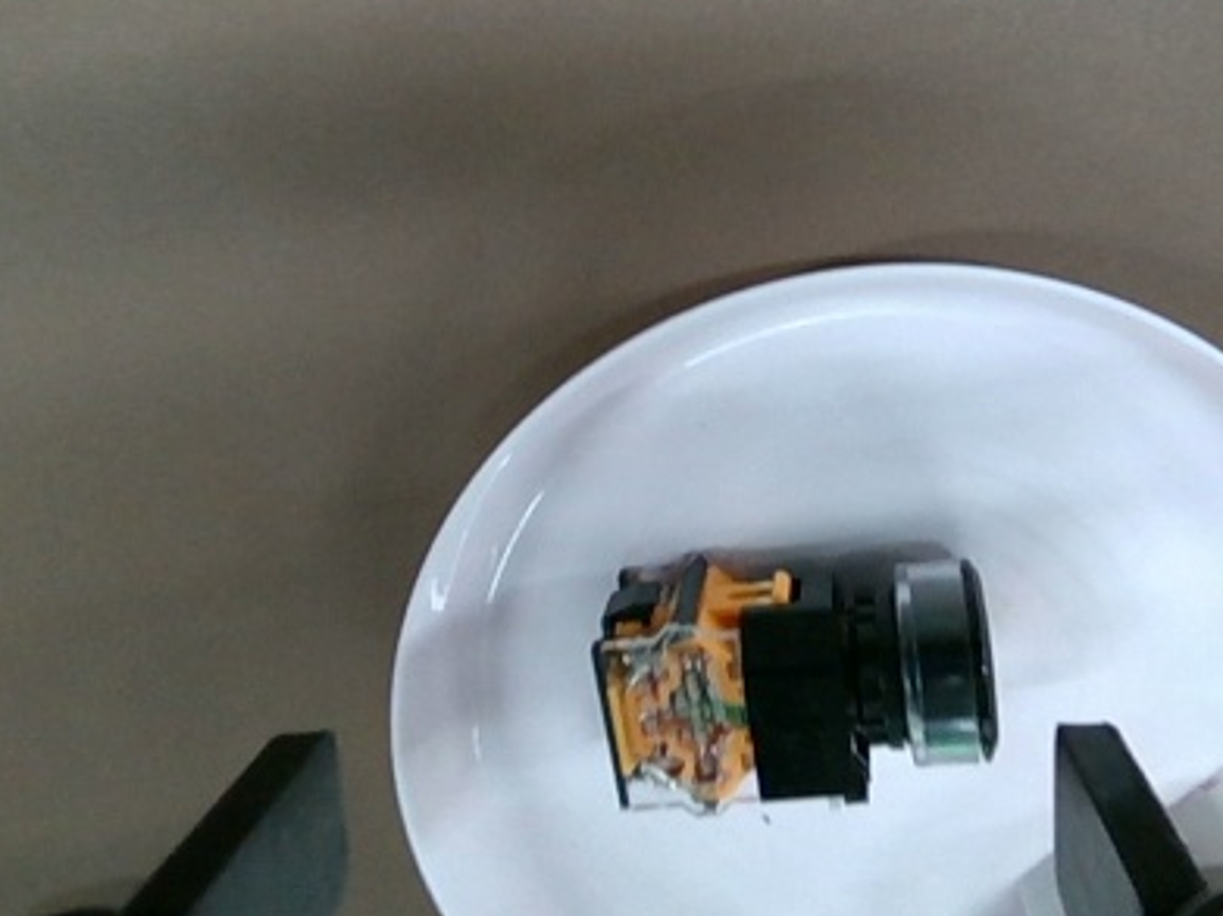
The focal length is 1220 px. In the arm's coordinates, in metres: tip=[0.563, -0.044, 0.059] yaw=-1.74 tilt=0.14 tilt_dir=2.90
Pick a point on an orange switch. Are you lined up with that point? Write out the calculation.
Orange switch: pixel (786, 689)
Going straight down, the gripper lands at: (718, 542)
Offset right in the picture: about 0.013 m
Offset up in the picture: about -0.014 m
Picture right, in the arm's axes = (cos(yaw), sin(yaw)) = (cos(-1.74), sin(-1.74)) = (-0.168, -0.986)
Picture up, in the arm's axes = (-sin(yaw), cos(yaw)) = (0.986, -0.168)
Move = offset right * picture right + offset up * picture up = 0.013 * (-0.168, -0.986) + (-0.014) * (0.986, -0.168) = (-0.016, -0.010) m
Target = tip + move = (0.563, -0.044) + (-0.016, -0.010) = (0.547, -0.054) m
Distance to move = sqrt((-0.016)^2 + (-0.010)^2) = 0.019 m
Lined up (within 0.02 m)? 0.019 < 0.02, so yes
